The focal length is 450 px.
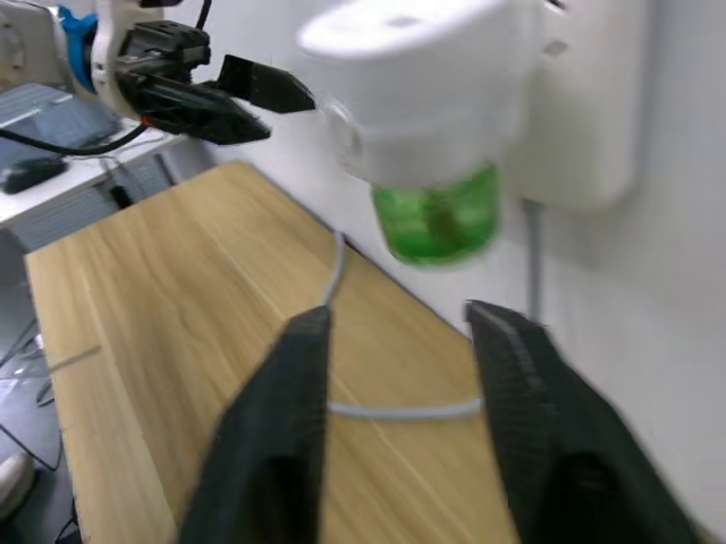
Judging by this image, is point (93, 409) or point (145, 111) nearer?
point (145, 111)

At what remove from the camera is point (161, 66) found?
267 mm

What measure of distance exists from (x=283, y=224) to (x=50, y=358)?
0.278 m

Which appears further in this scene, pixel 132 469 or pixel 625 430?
pixel 132 469

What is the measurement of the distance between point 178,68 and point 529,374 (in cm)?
28.5

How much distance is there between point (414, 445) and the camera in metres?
0.316

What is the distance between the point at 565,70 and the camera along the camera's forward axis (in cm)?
16.2

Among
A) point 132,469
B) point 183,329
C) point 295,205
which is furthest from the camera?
point 295,205

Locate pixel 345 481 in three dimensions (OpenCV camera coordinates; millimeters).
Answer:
(-12, 145, 306)

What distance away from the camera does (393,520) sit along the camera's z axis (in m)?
0.284

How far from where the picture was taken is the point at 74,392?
1.325 ft

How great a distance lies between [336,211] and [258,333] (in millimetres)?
161

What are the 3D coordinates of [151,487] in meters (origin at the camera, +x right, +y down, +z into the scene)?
(-0.157, 0.161, 0.330)

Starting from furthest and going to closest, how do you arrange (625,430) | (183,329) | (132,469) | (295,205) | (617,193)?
(295,205) → (183,329) → (132,469) → (617,193) → (625,430)

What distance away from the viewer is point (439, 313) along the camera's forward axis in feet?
1.330

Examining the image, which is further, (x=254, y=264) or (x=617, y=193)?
(x=254, y=264)

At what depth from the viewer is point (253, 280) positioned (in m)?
0.476

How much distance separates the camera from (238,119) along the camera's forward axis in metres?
0.256

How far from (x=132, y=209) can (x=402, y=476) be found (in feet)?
1.765

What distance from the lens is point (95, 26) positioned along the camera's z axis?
26.9cm

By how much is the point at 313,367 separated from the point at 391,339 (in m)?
0.320

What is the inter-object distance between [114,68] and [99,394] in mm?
281

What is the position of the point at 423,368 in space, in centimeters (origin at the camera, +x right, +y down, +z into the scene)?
(5.0, 7.9, 36.2)
